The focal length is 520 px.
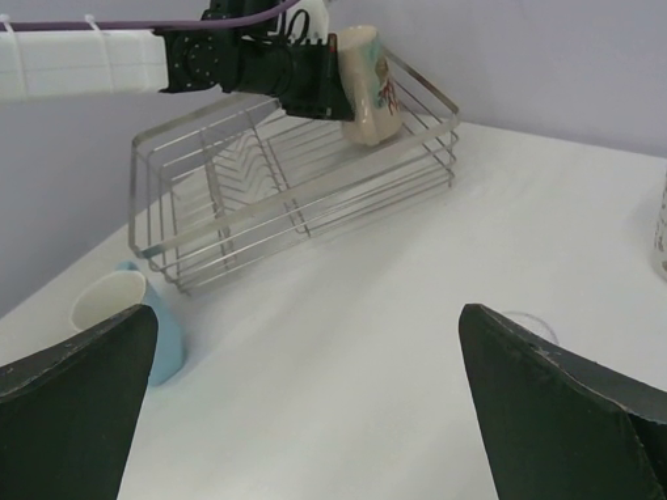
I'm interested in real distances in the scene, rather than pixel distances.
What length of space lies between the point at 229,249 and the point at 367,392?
0.300 metres

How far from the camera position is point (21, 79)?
1.306ft

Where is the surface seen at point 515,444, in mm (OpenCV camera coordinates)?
(39, 42, 112)

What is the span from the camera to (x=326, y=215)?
682 mm

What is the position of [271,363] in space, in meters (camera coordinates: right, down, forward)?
(-0.064, 0.117, 0.529)

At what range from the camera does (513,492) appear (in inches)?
4.47

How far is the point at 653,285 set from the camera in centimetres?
47.6

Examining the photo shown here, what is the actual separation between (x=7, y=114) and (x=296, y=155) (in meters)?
0.417

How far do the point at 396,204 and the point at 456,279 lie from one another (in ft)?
0.505

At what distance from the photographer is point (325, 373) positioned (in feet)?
1.651

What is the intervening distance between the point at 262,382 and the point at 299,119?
21.03 inches

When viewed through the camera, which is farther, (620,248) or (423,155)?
(423,155)

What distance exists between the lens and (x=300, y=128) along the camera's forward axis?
34.61 inches

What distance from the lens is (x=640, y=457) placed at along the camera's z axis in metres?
0.070

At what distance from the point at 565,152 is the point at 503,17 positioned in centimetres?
18.2

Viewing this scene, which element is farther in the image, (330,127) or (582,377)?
(330,127)

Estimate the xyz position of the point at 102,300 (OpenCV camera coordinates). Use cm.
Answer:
(-23.8, 5.2, 52.3)

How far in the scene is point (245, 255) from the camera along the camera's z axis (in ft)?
2.181

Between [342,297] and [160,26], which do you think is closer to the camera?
[160,26]

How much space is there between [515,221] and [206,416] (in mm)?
393

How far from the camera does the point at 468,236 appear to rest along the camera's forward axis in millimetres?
585

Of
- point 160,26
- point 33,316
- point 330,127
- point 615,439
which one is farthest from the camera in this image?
point 330,127

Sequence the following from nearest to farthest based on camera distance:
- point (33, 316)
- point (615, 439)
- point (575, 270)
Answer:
point (615, 439)
point (575, 270)
point (33, 316)
